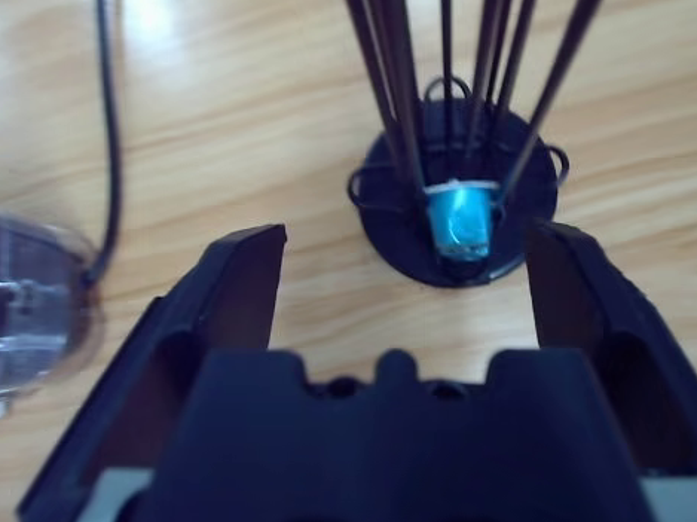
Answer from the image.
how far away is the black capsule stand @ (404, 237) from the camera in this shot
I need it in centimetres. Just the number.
23.9
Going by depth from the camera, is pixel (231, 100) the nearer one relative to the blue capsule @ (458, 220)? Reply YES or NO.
NO
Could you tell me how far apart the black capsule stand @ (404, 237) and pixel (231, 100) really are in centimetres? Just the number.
14.5
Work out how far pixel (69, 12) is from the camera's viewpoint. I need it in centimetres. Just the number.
32.7
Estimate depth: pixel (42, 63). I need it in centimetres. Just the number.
32.4
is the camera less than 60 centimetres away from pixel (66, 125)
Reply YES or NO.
YES
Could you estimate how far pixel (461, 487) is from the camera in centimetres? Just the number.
4.4
